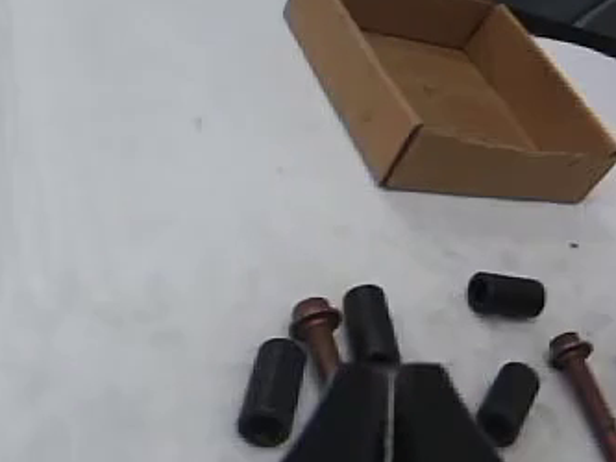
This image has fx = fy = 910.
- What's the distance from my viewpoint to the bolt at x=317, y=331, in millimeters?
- Maybe 335 mm.
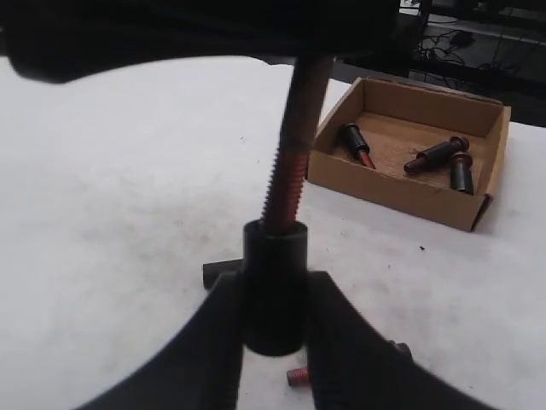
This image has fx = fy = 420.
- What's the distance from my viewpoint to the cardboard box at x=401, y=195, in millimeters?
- Maybe 351 mm.
